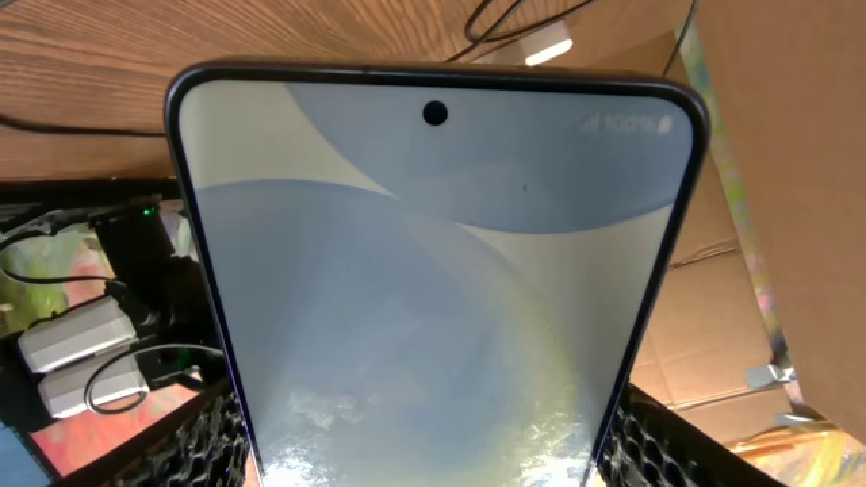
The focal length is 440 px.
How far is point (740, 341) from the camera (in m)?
0.931
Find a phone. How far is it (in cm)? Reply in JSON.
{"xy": [437, 204], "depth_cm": 6.6}
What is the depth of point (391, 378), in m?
0.083
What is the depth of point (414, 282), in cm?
7.2
